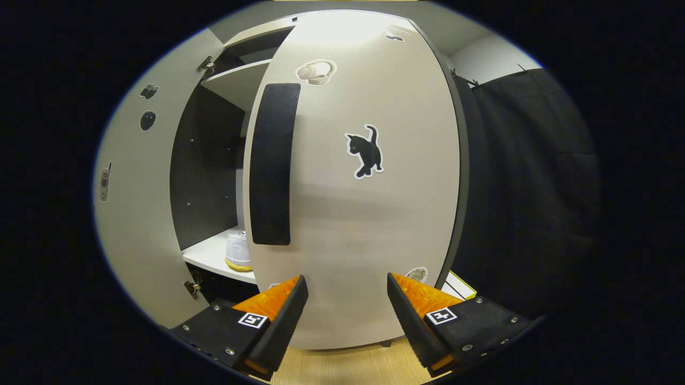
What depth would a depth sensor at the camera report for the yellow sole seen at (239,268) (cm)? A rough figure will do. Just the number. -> 25
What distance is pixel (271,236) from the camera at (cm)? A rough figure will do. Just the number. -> 13
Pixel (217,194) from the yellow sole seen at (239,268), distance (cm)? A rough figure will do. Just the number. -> 29
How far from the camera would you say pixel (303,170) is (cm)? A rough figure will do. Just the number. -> 15
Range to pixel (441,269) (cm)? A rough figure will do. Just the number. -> 20
